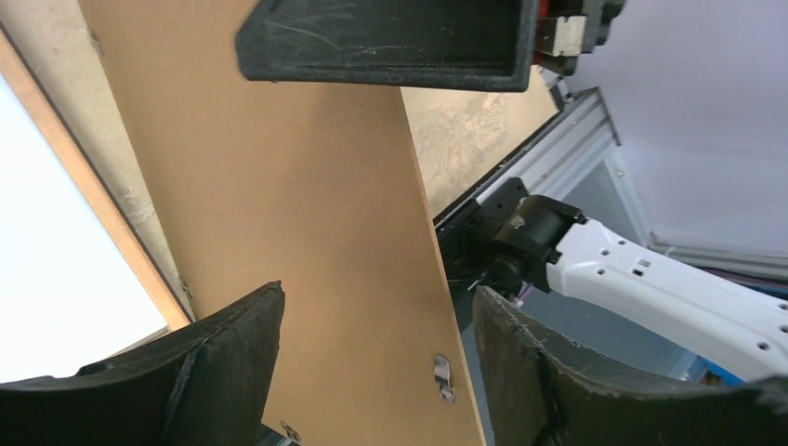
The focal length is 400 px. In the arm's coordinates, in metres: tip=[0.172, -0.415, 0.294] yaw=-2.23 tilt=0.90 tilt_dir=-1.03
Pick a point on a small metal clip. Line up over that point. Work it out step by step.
Small metal clip: pixel (441, 369)
Going straight down, the gripper lands at: (339, 274)
Offset right in the picture ≈ 0.032 m
Offset up in the picture ≈ -0.037 m
Picture right, in the arm's axes = (cos(yaw), sin(yaw)) = (cos(-2.23), sin(-2.23)) = (-0.612, -0.790)
Picture up, in the arm's axes = (-sin(yaw), cos(yaw)) = (0.790, -0.612)
Move = offset right × picture right + offset up × picture up = 0.032 × (-0.612, -0.790) + (-0.037) × (0.790, -0.612) = (-0.049, -0.003) m
Goal = tip + move = (0.172, -0.415) + (-0.049, -0.003) = (0.123, -0.418) m
Distance to move = √((-0.049)² + (-0.003)²) = 0.049 m
Lined up before the move (within 0.02 m)? 0.049 ≥ 0.02, so no
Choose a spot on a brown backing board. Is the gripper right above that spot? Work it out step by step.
Brown backing board: pixel (277, 163)
Going straight down, the gripper lands at: (339, 274)
Offset right in the picture ≈ -0.026 m
Offset up in the picture ≈ 0.055 m
Picture right, in the arm's axes = (cos(yaw), sin(yaw)) = (cos(-2.23), sin(-2.23)) = (-0.612, -0.790)
Picture up, in the arm's axes = (-sin(yaw), cos(yaw)) = (0.790, -0.612)
Move = offset right × picture right + offset up × picture up = -0.026 × (-0.612, -0.790) + 0.055 × (0.790, -0.612) = (0.059, -0.013) m
Goal = tip + move = (0.172, -0.415) + (0.059, -0.013) = (0.231, -0.428) m
Distance to move = √(0.059² + (-0.013)²) = 0.060 m
Lined up (within 0.02 m)? 0.060 ≥ 0.02, so no
